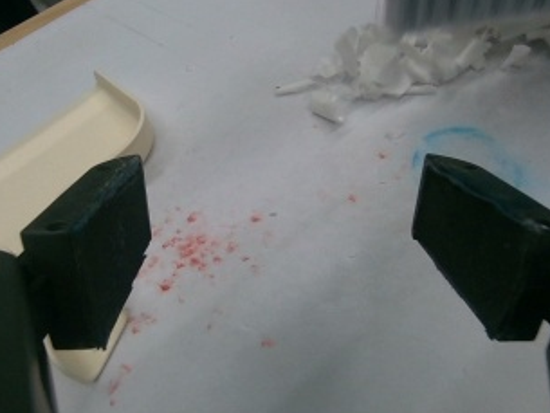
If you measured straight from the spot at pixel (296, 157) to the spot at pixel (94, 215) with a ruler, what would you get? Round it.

14cm.

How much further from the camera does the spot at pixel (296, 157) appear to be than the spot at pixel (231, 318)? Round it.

5cm.

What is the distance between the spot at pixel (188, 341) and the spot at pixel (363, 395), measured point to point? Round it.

7cm.

